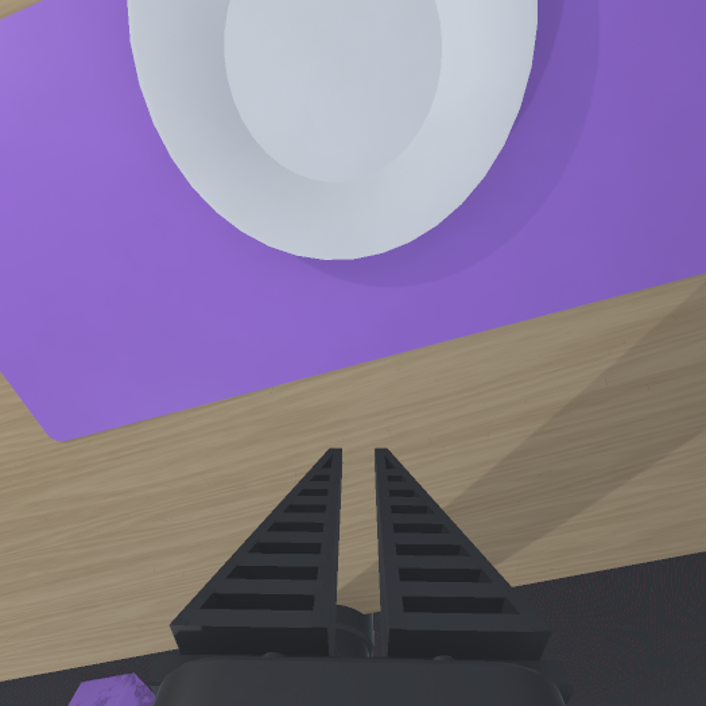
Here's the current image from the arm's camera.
Along the viewing direction, how far away is the plate @ (333, 101) in cm? Answer: 21.2 centimeters
How far does the camera sit from pixel (74, 210) in cm? Answer: 24.0 centimeters
Need depth of pixel (650, 425) from the camera. Answer in cm. Answer: 29.6 centimeters
